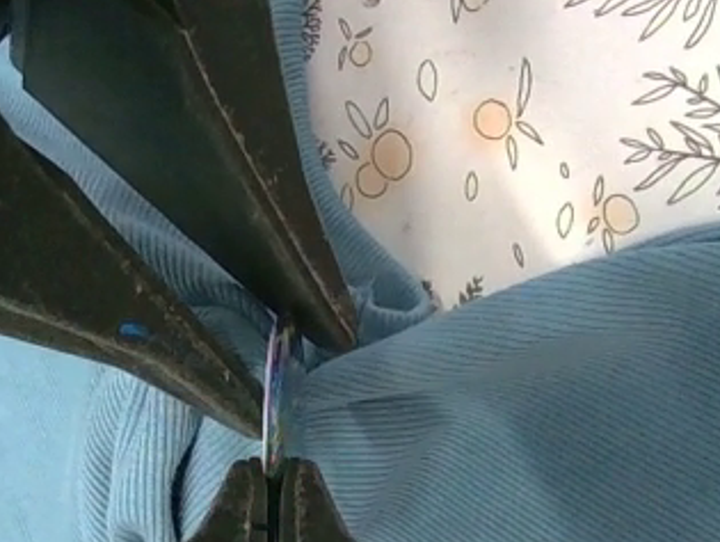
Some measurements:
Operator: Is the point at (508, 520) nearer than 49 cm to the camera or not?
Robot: Yes.
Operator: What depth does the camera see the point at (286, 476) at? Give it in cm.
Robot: 13.1 cm.
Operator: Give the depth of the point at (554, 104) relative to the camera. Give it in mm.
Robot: 194 mm.
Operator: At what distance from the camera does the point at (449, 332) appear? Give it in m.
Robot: 0.184 m.
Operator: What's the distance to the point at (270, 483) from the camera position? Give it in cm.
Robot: 13.0 cm.
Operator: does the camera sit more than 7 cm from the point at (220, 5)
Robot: Yes.
